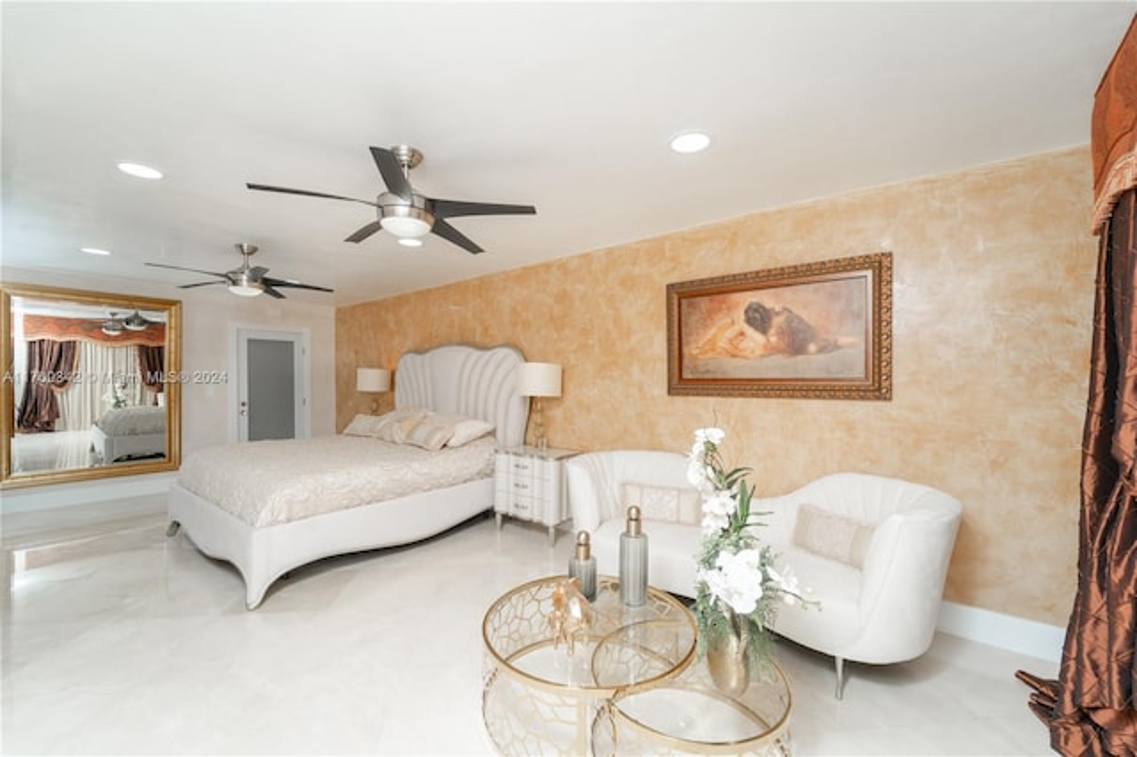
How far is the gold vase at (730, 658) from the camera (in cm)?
147.1
